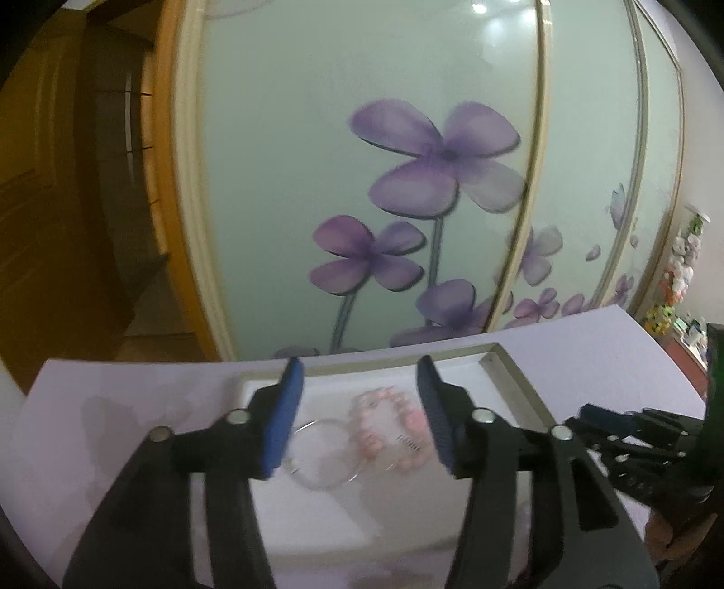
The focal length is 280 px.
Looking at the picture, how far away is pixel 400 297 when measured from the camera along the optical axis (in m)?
0.724

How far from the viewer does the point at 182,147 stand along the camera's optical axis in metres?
0.394

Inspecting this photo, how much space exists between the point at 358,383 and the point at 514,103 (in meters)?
0.699

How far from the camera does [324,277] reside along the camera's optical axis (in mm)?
642

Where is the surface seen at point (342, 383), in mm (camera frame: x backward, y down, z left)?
(-281, 92, 20)

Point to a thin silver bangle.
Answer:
[321, 457]

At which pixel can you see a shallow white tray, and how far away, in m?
(498, 363), 0.304 m

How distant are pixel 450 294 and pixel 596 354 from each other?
46.2 centimetres

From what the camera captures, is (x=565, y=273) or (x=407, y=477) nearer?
(x=407, y=477)

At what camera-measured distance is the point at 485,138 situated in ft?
1.718

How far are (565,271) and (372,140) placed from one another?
0.907 meters

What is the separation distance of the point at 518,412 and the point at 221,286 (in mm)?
625

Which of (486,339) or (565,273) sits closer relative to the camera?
(486,339)

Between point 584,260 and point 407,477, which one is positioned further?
point 584,260

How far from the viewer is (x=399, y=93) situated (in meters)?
0.442

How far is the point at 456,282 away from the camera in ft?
2.422

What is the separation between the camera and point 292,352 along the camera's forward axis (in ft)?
2.468

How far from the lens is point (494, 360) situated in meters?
0.309

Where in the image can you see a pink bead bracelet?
[391,423]

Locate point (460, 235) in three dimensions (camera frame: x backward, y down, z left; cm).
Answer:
(-65.9, -15.1, -25.1)
